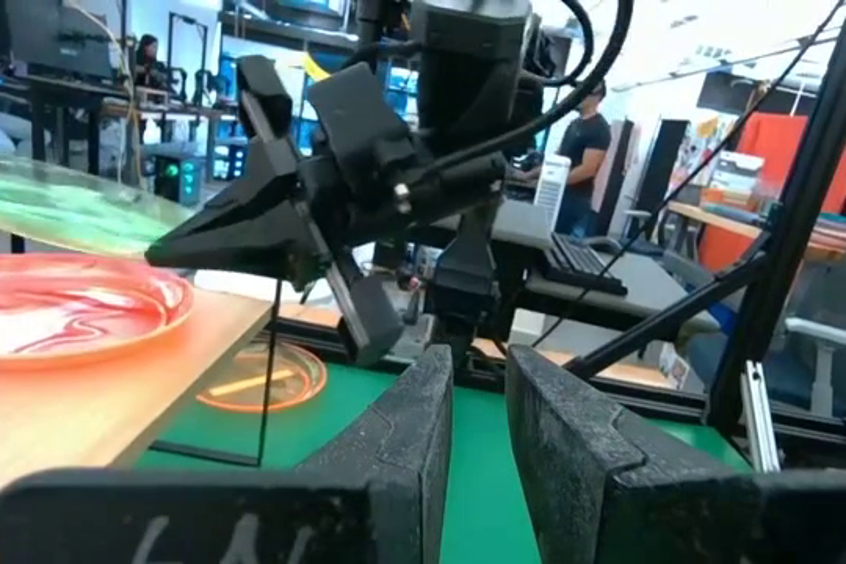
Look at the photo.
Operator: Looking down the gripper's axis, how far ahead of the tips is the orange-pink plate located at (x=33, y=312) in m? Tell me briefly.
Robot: I'd say 0.167 m.
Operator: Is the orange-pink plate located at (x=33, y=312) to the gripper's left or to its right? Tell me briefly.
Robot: Looks like left.
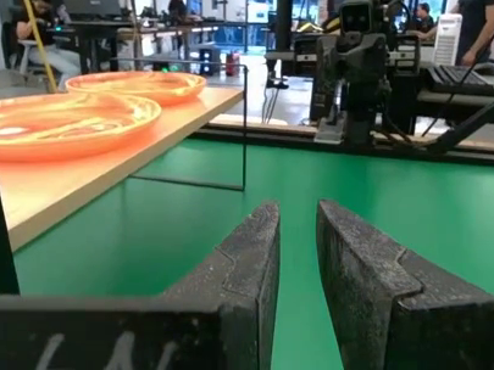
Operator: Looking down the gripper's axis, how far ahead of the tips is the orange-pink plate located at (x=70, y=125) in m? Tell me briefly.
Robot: I'd say 0.227 m.
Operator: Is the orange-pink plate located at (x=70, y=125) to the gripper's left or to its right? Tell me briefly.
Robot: Looks like left.
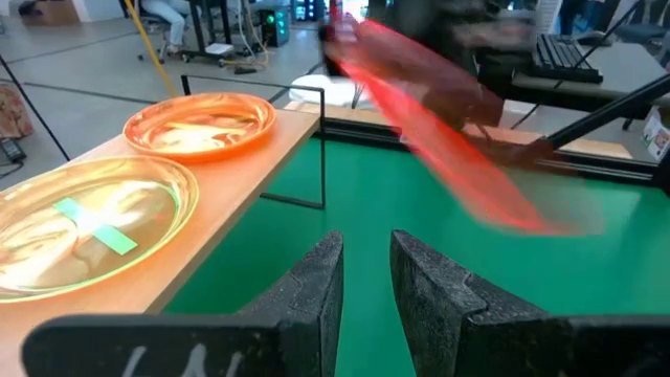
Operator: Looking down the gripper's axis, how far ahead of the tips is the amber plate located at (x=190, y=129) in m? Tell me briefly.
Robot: I'd say 0.275 m.
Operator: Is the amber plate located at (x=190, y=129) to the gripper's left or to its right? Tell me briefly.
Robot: Looks like left.
